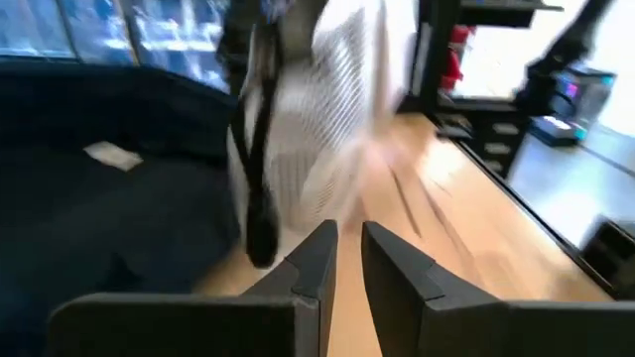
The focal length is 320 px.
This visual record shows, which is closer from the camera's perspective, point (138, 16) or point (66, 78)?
point (66, 78)

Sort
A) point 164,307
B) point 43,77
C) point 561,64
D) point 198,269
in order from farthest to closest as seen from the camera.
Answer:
point 561,64, point 43,77, point 198,269, point 164,307

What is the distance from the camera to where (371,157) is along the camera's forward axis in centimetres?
47.4

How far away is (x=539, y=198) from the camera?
164.0 cm

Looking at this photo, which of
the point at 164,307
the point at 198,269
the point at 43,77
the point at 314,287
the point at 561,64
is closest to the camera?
the point at 164,307

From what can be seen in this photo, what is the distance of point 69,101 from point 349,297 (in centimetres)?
41.4

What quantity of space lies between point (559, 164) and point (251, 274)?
2336 mm

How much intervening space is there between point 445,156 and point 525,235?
0.599 ft

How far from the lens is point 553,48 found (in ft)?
1.949

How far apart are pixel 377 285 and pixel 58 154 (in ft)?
1.594

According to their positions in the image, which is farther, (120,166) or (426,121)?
(426,121)

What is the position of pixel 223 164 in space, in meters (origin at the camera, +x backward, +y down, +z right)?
(-0.402, -0.022, -0.121)

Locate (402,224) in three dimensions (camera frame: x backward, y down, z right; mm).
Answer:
(-337, 45, 86)

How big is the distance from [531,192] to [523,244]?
1.648 meters

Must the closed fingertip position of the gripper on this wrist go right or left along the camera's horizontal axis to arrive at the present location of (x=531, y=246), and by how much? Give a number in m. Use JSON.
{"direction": "right", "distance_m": 0.197}

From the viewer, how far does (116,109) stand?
0.433 m

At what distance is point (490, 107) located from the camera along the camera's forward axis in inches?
25.50

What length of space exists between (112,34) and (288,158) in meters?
3.543

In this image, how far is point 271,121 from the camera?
0.444 ft

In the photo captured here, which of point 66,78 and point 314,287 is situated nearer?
point 314,287

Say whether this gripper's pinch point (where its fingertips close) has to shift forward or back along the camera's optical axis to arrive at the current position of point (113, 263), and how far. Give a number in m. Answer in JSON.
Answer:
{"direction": "forward", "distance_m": 0.131}

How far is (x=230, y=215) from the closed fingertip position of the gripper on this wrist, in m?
0.198

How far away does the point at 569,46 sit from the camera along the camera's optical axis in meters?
0.578

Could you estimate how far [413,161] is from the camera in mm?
466

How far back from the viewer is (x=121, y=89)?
16.71 inches

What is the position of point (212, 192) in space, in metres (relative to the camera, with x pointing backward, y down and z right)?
(-0.308, 0.011, -0.103)

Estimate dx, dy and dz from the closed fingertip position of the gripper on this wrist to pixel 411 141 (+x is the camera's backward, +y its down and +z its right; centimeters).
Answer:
(-41.9, -8.5, 13.9)
